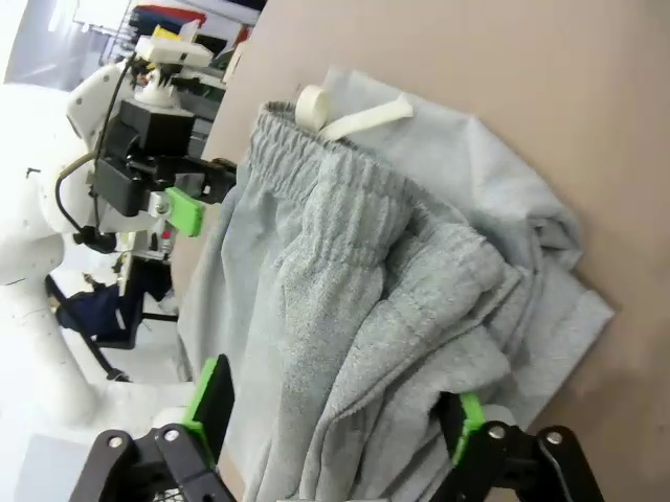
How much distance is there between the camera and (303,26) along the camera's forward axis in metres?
0.417

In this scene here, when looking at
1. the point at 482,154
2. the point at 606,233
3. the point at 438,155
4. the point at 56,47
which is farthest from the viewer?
the point at 56,47

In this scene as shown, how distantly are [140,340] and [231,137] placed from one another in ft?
10.516

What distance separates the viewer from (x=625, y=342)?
0.380 feet

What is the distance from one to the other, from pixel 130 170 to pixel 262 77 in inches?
11.93

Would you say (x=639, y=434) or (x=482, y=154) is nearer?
(x=639, y=434)

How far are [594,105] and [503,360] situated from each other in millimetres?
123

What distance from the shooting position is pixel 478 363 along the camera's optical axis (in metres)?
0.115

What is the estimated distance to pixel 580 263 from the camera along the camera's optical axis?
13.8cm

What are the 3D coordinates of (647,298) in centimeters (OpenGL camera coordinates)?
(12.0, -1.5, -11.1)

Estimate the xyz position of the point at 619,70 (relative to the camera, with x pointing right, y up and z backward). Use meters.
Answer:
(0.130, 0.087, -0.123)

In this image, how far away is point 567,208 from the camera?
0.476 feet

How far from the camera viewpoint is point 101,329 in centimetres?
242.5

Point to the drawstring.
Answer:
(364, 119)

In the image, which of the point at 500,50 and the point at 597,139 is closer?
the point at 597,139

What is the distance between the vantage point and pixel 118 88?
283 millimetres

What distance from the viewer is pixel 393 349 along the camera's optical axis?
12.4cm

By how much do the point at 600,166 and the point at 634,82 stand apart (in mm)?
46

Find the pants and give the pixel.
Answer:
[419, 283]
